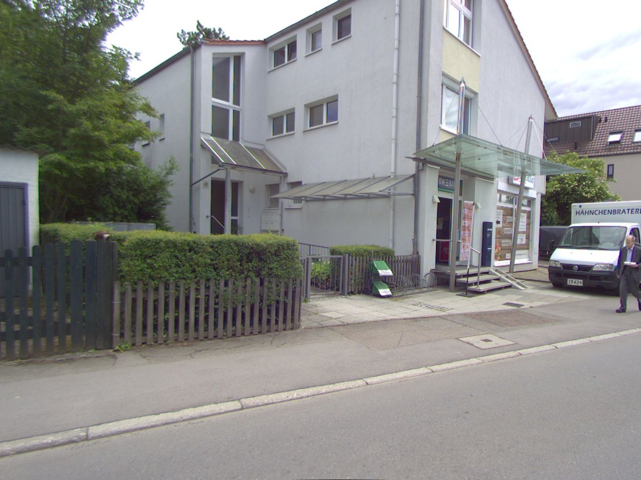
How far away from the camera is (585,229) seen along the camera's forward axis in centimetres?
1265

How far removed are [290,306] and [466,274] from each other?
6.74 m

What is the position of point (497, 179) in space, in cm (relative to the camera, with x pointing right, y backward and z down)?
(666, -1447, -217)

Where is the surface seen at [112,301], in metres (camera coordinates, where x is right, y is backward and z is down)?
(-2.56, -5.01, 0.73)

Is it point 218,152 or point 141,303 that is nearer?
point 141,303

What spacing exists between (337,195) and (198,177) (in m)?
5.20

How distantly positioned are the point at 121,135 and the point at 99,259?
7192 mm

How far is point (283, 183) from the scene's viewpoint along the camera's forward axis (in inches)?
609

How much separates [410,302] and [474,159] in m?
7.02

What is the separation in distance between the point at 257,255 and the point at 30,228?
5322 mm

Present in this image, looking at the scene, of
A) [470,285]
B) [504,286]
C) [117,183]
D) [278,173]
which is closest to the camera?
[470,285]

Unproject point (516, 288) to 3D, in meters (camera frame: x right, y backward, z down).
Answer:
(5.52, -10.83, 1.32)

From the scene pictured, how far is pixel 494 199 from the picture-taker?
14.5 meters

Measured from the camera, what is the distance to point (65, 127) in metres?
10.2

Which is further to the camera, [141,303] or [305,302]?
[305,302]

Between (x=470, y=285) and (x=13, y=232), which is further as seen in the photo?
(x=470, y=285)

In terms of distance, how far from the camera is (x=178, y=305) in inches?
211

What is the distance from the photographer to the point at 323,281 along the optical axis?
9.74 meters

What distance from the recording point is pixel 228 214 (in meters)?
15.9

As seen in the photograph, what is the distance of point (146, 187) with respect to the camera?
40.6 ft

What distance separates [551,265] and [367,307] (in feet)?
23.7

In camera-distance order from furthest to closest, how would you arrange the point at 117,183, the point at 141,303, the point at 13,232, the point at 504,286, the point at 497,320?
the point at 117,183, the point at 504,286, the point at 13,232, the point at 497,320, the point at 141,303

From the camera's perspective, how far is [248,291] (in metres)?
5.75
